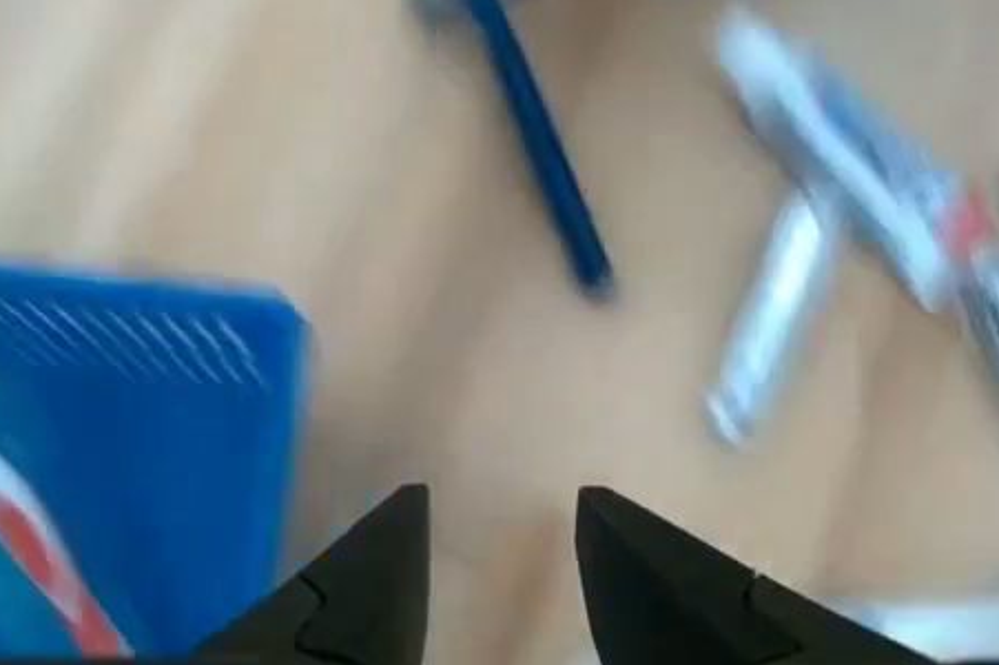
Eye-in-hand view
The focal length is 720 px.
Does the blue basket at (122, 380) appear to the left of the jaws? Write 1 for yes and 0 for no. 1
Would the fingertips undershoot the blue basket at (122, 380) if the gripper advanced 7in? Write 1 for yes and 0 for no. 0
